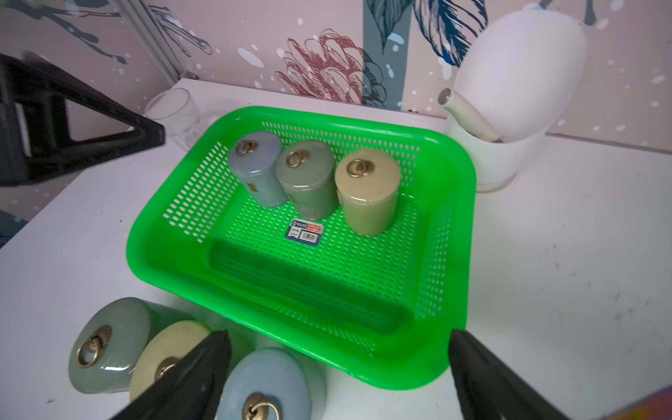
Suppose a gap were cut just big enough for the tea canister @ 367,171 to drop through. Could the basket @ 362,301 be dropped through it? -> no
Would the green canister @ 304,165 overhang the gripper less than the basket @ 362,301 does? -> yes
